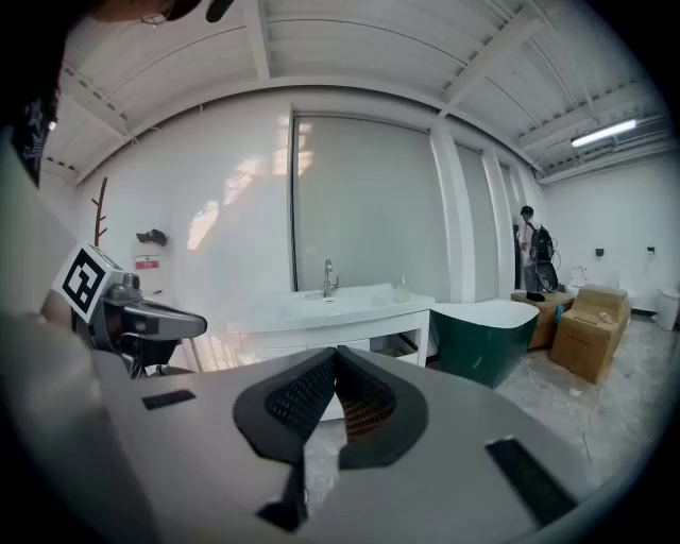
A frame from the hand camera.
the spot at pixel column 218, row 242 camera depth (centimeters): 102.0
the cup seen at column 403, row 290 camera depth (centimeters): 82.5
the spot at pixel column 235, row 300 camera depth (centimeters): 104.0
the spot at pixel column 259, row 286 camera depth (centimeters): 107.1
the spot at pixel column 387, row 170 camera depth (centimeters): 141.6
